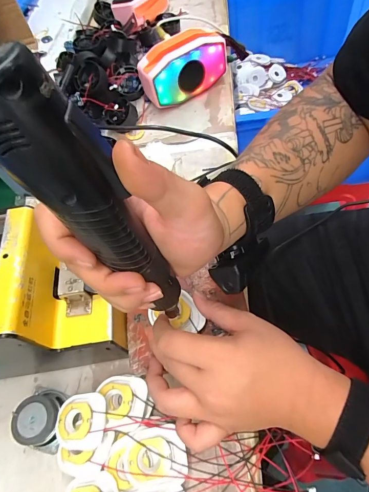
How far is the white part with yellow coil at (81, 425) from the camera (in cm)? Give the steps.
Opposite edges: (81, 394), (81, 450)
Actual size: about 5.6 cm
Apparent size = 450 - 394 = 56 px
Focal length: about 310 px
Distance from the camera = focal length * actual size / apparent size = 310 * 5.6 / 56 = 31.0 cm
